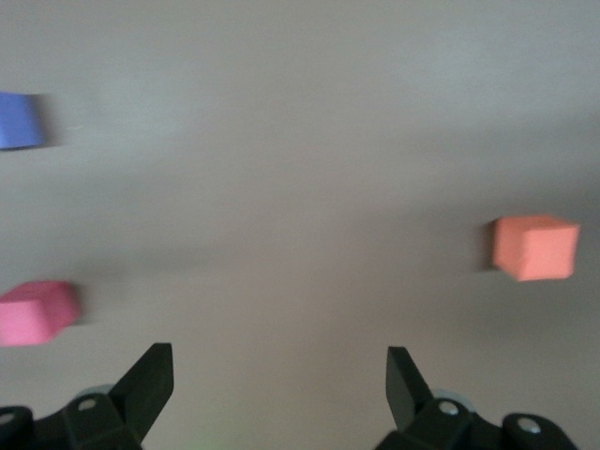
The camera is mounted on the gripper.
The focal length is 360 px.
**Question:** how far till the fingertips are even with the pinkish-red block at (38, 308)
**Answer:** About 27.3 cm.

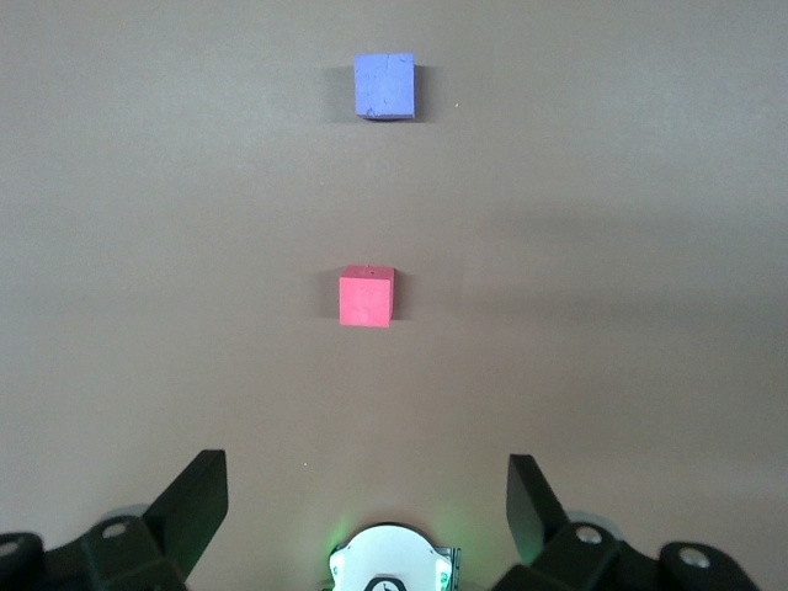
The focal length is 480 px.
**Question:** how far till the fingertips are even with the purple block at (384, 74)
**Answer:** About 34.9 cm.

